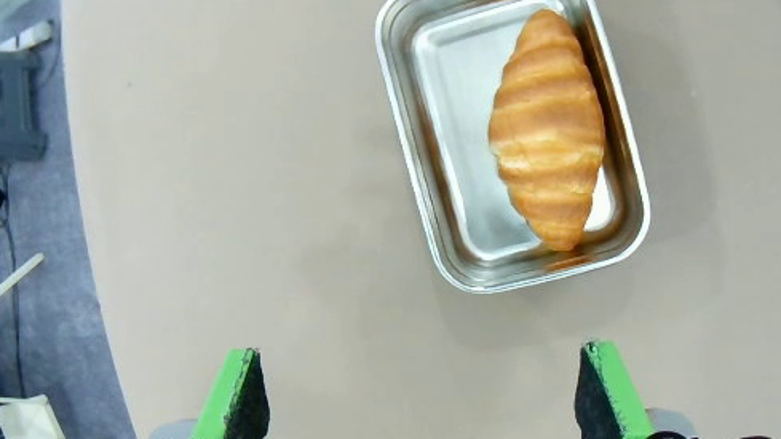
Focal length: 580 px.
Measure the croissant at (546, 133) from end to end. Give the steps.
Physical size ≈ 12.9 cm
Edges: (517, 38), (580, 238)
Size in pixels = √((580 - 517)² + (238 - 38)²) = 210 px
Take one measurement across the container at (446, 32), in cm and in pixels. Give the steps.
Physical size ≈ 12.8 cm
Edges: (404, 150), (621, 94)
Size in pixels = √((621 - 404)² + (150 - 94)²) = 224 px
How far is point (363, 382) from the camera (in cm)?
41.1
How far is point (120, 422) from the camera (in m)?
1.519
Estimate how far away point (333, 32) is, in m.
0.394
